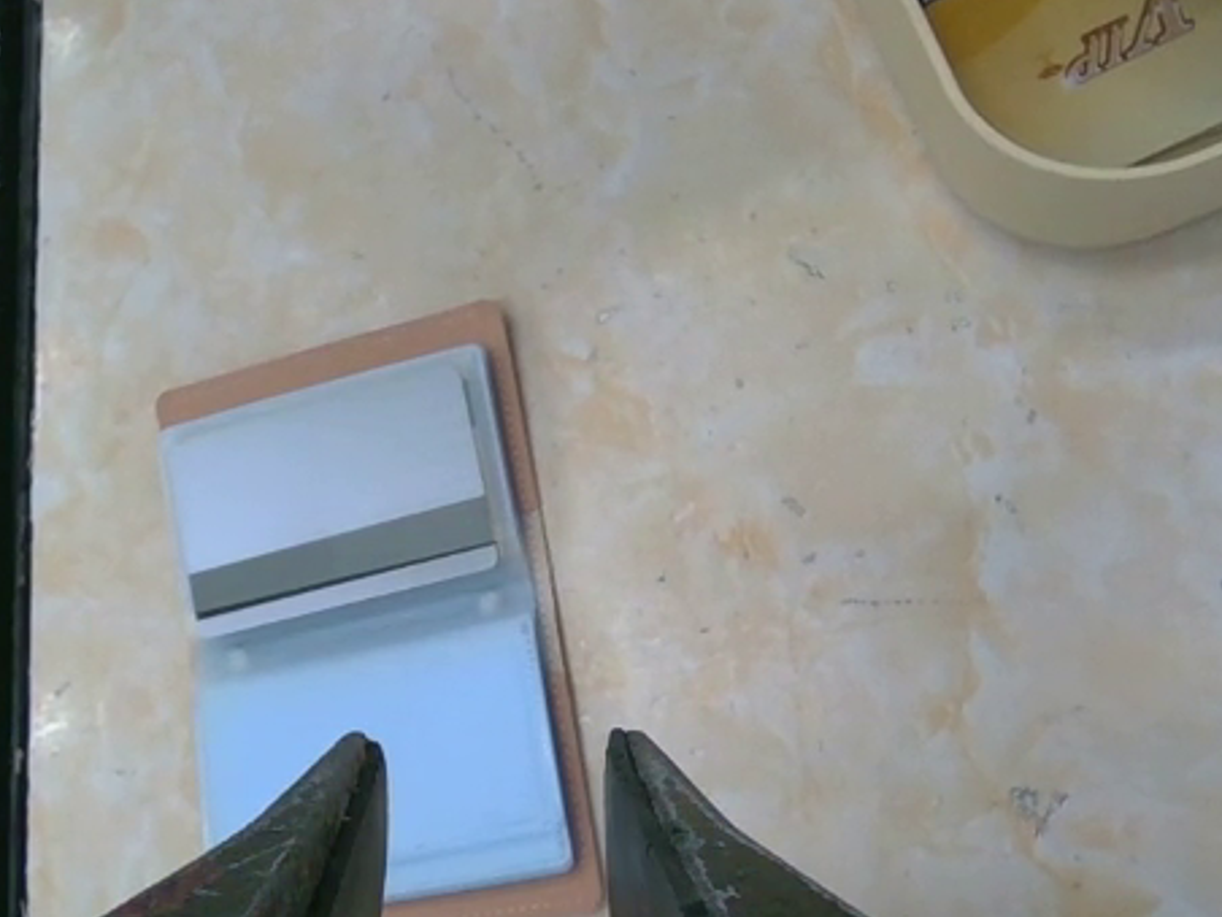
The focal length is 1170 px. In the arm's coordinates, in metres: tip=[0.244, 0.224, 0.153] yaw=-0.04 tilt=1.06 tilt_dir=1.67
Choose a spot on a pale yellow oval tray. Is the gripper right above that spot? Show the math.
Pale yellow oval tray: pixel (1077, 206)
Where the gripper would land: (649, 784)
Error right in the picture ≈ 0.099 m
Error up in the picture ≈ 0.120 m
Picture right, in the arm's axes = (cos(yaw), sin(yaw)) = (cos(-0.04), sin(-0.04)) = (0.999, -0.040)
Picture up, in the arm's axes = (-sin(yaw), cos(yaw)) = (0.040, 0.999)
Move = error right × picture right + error up × picture up = 0.099 × (0.999, -0.040) + 0.120 × (0.040, 0.999) = (0.104, 0.116) m
New position = tip + move = (0.244, 0.224) + (0.104, 0.116) = (0.348, 0.340) m
Distance to move = √(0.104² + 0.116²) = 0.156 m
Lined up (within 0.02 m)? 0.156 ≥ 0.02, so no
